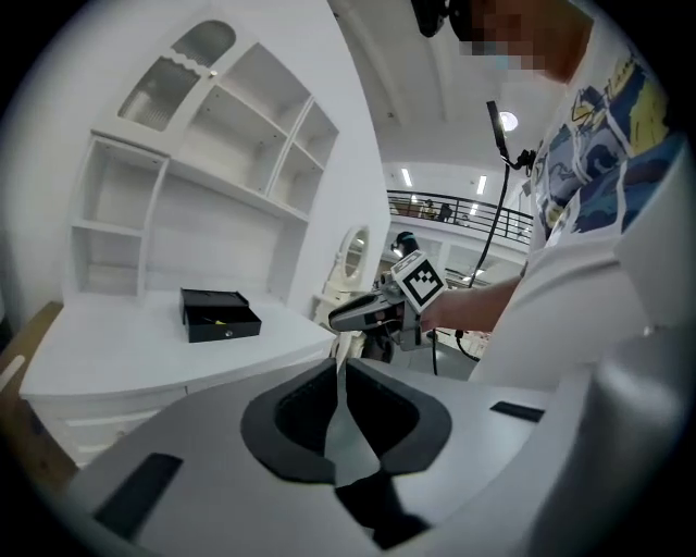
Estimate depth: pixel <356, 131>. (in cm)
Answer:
about 121.3 centimeters
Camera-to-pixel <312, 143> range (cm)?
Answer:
about 87.6 centimeters
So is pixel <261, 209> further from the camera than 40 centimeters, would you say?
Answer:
yep
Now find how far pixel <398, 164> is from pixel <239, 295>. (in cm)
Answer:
about 438.0 centimeters
